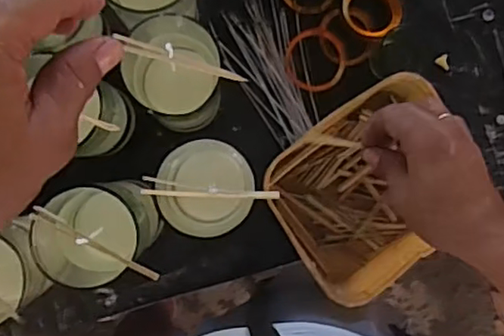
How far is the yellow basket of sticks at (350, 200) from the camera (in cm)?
59.1
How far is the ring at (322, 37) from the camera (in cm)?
61.4
